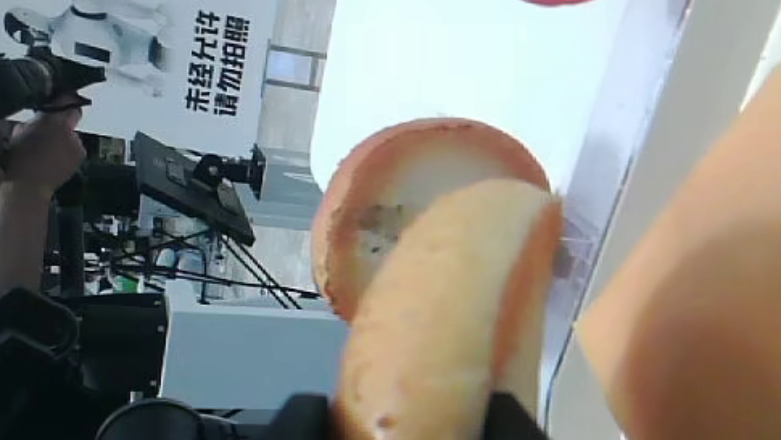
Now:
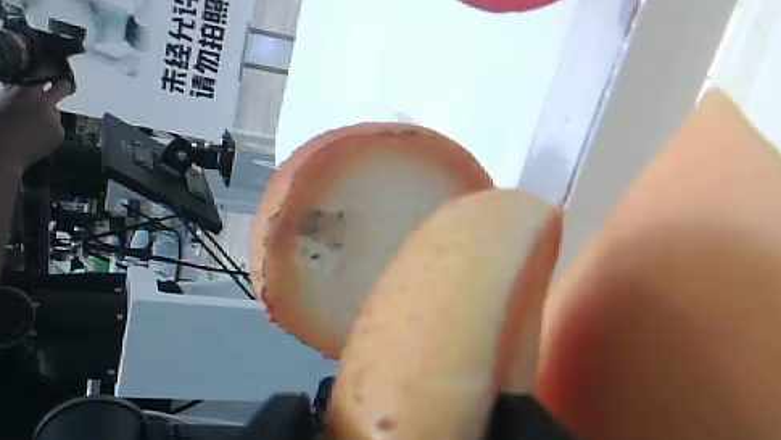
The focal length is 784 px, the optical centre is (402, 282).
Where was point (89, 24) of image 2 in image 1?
[113, 47]
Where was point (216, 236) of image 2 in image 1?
[249, 248]
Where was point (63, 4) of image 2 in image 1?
[88, 27]
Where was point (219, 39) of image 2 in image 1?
[241, 57]
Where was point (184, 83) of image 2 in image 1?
[207, 101]
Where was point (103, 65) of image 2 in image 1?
[129, 87]
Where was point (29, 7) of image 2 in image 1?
[55, 32]
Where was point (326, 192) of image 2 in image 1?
[385, 186]
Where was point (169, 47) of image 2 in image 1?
[192, 67]
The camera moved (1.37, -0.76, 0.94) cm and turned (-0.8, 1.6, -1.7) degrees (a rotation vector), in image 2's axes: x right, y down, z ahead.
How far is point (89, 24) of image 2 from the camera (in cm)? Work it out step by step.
In image 1: (113, 47)
Lens distortion: small
Corrected for the turn = (113, 47) rotated by (0.8, -1.6, 1.7) degrees = (94, 23)
Disparity in x = 94 - 89 = 5 px, too small to triangulate
Depth by eye ≈ 285.9 cm
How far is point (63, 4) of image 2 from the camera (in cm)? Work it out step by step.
In image 1: (88, 27)
Lens distortion: small
Corrected for the turn = (88, 27) rotated by (0.8, -1.6, 1.7) degrees = (69, 2)
Disparity in x = 69 - 63 = 6 px, too small to triangulate
Depth by eye ≈ 280.2 cm
